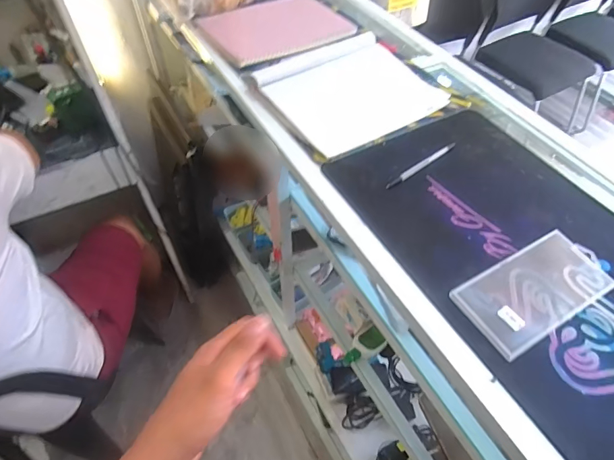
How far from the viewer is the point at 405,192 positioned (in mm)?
541

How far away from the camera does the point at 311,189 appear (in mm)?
553

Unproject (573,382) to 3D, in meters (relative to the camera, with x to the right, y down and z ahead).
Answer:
(0.257, 0.148, 0.380)

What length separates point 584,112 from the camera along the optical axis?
87.29 inches

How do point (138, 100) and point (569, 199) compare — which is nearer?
point (569, 199)

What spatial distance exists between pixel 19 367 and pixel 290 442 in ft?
2.851

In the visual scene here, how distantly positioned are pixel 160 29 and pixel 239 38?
1.985ft

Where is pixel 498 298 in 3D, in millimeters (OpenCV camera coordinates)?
(211, 75, 437)

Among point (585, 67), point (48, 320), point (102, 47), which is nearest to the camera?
point (48, 320)

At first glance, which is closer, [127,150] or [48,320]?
[48,320]

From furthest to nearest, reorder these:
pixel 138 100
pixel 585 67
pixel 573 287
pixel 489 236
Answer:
pixel 585 67 > pixel 138 100 > pixel 489 236 > pixel 573 287

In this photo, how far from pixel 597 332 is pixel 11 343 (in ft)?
3.076

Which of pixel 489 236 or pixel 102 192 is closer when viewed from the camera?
pixel 489 236

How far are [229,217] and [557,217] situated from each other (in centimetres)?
114.8

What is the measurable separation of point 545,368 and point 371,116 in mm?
438

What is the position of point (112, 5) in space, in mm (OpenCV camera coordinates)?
(-581, -676, 1276)

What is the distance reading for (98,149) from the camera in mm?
1046

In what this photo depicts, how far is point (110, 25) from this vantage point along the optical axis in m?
1.321

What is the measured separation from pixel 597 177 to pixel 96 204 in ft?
5.740

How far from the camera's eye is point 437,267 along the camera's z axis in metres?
0.466

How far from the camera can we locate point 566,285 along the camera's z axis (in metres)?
0.447

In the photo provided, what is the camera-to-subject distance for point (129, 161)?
109.9cm

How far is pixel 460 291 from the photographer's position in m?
0.440
